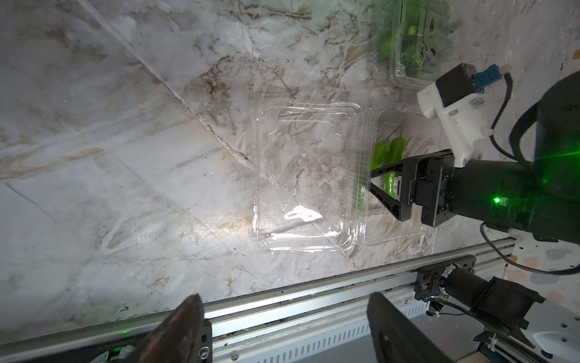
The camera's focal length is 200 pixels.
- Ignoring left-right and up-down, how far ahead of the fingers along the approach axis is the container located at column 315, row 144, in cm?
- 20.6 cm
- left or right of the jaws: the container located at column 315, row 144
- right
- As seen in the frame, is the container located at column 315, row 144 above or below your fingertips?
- above
